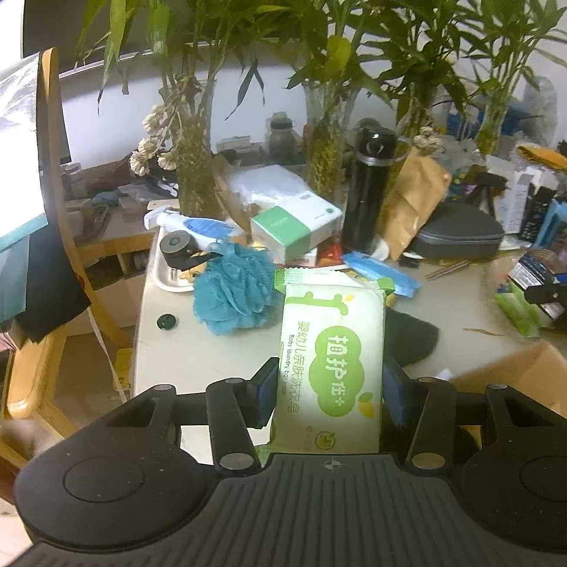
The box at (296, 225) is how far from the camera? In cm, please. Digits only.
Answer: 50.7
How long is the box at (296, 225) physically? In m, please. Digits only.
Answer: 0.139
